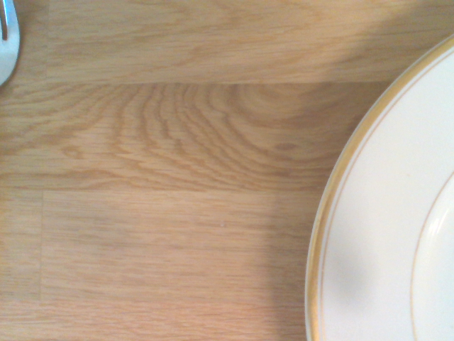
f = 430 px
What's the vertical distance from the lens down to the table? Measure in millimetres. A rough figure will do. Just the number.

201

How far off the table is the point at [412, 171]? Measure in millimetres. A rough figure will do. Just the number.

20

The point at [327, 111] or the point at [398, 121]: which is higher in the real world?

point at [398, 121]

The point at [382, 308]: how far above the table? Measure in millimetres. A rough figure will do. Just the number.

20

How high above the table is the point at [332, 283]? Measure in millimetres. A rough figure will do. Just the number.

24

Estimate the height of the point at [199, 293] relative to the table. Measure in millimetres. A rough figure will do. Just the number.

0

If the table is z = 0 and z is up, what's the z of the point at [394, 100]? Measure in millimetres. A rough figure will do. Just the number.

24

